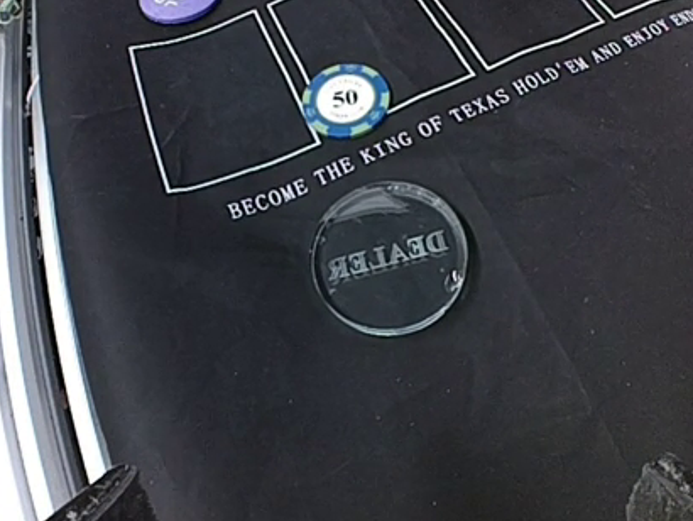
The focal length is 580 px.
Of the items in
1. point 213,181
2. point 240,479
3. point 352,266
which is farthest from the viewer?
point 213,181

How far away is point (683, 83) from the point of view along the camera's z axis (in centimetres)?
23.1

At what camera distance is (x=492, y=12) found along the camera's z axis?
26.0 centimetres

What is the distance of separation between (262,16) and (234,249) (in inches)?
5.11

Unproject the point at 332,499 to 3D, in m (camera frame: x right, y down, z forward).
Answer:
(-0.006, 0.086, 0.196)

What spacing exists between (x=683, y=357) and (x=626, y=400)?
0.096ft

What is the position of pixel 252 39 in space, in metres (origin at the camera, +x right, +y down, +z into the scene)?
(-0.048, -0.110, 0.275)

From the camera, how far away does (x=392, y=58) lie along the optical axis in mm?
258

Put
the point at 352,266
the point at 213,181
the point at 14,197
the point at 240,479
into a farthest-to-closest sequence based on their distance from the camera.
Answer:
the point at 14,197 → the point at 213,181 → the point at 352,266 → the point at 240,479

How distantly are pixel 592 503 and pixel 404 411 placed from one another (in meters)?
0.077

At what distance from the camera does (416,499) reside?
0.192m

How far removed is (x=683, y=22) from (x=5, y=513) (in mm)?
402

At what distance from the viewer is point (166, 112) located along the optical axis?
259 mm

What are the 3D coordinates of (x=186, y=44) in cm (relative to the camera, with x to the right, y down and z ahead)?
(-8.4, -10.9, 27.6)

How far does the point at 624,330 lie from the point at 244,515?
15.7 centimetres

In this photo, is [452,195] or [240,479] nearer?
[240,479]

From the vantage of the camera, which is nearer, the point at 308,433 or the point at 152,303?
the point at 308,433

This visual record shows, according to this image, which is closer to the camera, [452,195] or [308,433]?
[308,433]

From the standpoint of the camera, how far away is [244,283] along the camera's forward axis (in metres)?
0.228

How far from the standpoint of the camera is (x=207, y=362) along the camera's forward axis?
0.716ft

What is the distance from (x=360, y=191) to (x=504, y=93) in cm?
8.0

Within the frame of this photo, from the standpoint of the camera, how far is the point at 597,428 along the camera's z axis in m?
0.191

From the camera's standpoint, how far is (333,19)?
10.69 inches
